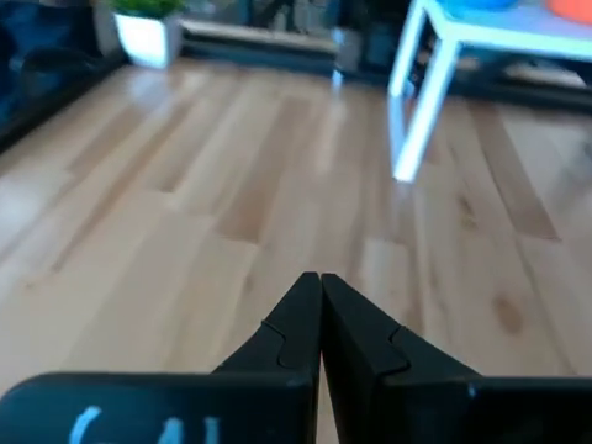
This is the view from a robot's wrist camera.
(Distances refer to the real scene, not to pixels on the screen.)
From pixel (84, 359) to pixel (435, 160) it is 16 inches.
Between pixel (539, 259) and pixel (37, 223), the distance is 17 inches.
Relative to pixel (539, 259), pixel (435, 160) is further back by 4 inches.
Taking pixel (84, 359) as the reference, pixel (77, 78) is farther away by 10 inches.
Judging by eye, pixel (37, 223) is 13 inches from the camera.
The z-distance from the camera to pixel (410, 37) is 21 inches.
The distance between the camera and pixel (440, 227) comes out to 15 inches.
